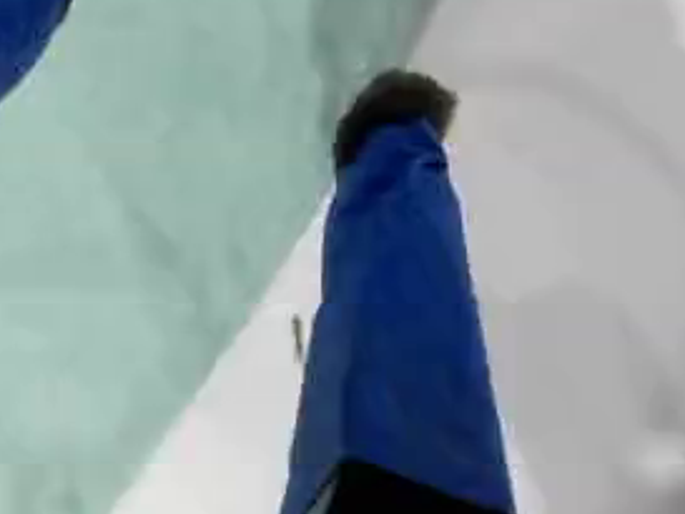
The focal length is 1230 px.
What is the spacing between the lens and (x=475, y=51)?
0.254 meters

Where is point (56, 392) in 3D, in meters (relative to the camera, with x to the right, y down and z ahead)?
(-0.078, 0.037, 0.337)

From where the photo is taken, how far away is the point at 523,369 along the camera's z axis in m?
0.264

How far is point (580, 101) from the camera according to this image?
245 mm

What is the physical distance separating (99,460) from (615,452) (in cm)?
14.5

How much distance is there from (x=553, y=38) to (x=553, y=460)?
3.54 inches

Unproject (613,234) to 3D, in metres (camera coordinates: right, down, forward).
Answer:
(0.055, -0.005, 0.247)

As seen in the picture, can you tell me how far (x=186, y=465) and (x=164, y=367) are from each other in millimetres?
26

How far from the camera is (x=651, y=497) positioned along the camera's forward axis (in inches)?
10.07

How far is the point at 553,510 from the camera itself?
0.879 ft

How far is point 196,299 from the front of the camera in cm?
30.5

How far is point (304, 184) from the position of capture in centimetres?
28.1

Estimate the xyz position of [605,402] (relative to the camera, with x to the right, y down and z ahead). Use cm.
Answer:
(5.5, 3.0, 25.7)

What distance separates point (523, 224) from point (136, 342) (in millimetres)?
114

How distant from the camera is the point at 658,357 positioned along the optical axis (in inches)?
9.78

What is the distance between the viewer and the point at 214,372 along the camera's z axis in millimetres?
307
